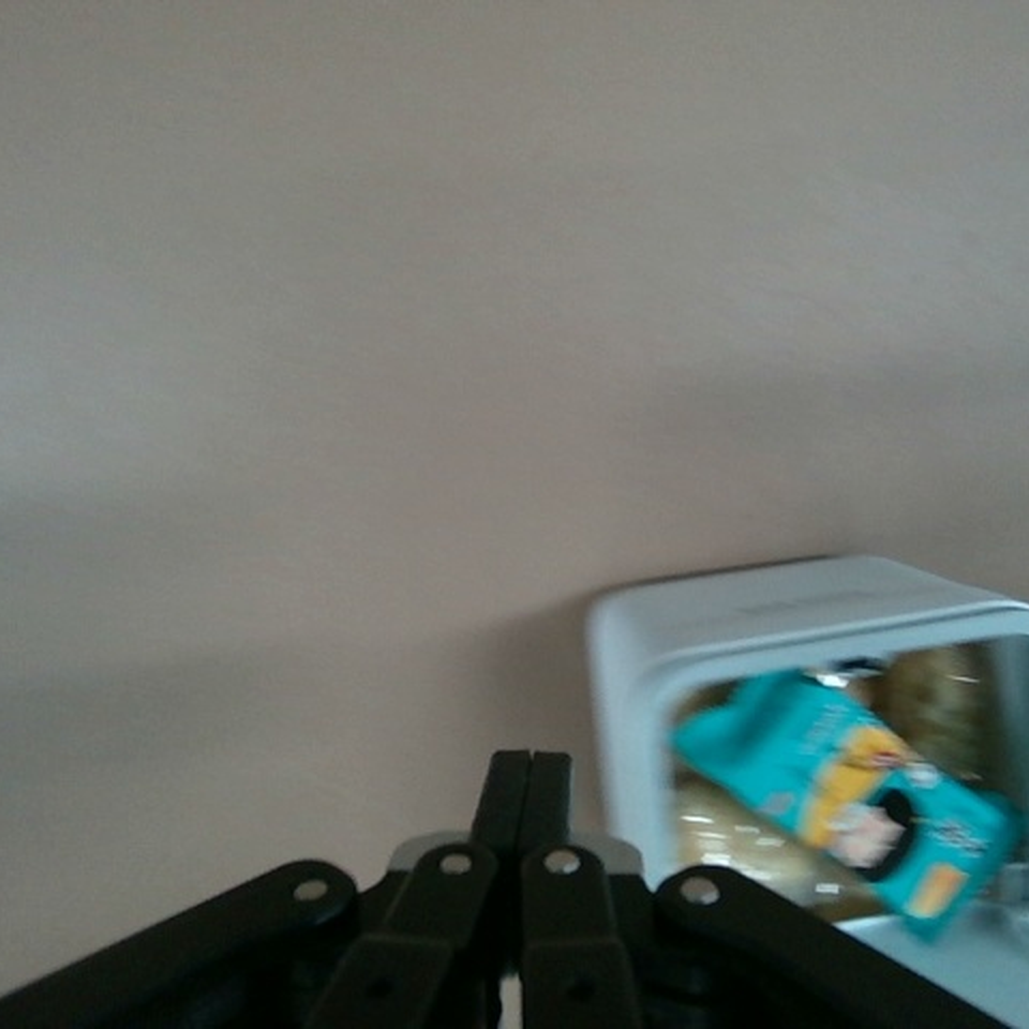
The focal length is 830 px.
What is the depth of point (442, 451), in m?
0.35
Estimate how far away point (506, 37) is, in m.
0.33
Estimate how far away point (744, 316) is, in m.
0.36
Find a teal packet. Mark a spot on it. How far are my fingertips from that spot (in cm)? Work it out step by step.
Where the fingertips would meet: pixel (529, 837), depth: about 16.4 cm
Teal packet: pixel (800, 751), depth: about 28.6 cm
Forward = object depth - fingertip depth = 28.6 - 16.4 = 12.2 cm
Right of the fingertips: about 8.6 cm
Down from the fingertips: about 1.6 cm
Total distance = sqrt(forward^2 + right^2 + down^2) = sqrt(12.2^2 + 8.6^2 + 1.6^2) = 15.0 cm
